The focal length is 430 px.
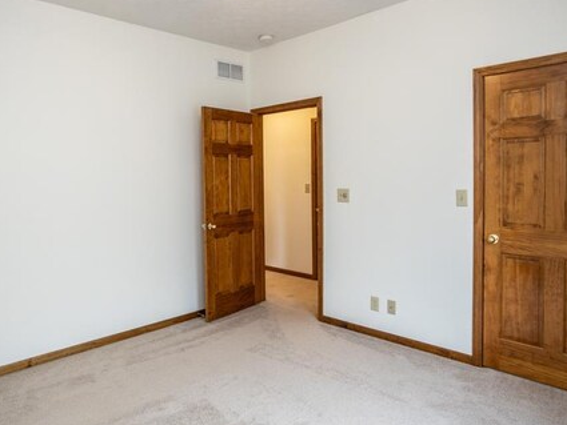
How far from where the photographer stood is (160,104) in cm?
379

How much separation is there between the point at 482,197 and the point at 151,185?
8.61 ft

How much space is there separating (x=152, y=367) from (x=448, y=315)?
2188 mm

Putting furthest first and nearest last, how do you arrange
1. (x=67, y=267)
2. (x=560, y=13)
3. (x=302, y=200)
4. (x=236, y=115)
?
(x=302, y=200)
(x=236, y=115)
(x=67, y=267)
(x=560, y=13)

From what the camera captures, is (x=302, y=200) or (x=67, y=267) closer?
(x=67, y=267)

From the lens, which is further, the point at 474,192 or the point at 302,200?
the point at 302,200

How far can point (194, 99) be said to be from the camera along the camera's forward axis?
407cm

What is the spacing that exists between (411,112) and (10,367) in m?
3.49

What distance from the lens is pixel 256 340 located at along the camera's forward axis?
3.63m

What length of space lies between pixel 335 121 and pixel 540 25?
1586 mm

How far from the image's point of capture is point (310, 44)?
3.96 meters

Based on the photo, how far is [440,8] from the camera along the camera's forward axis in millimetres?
3201

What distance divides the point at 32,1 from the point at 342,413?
3452 mm

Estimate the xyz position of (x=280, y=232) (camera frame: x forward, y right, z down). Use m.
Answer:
(6.05, -0.06, 0.27)

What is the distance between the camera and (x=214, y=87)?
4236 mm

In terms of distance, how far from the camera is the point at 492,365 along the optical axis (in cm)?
320

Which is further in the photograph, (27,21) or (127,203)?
(127,203)

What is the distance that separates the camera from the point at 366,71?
362 cm

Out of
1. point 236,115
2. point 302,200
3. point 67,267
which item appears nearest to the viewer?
point 67,267

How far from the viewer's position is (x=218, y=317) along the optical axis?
4157 millimetres

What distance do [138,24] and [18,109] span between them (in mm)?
1277

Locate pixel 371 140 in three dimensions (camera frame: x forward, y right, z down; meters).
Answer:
(3.64, 0.71, -0.60)

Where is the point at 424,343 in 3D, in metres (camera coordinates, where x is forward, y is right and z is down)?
(3.49, 1.06, 0.99)
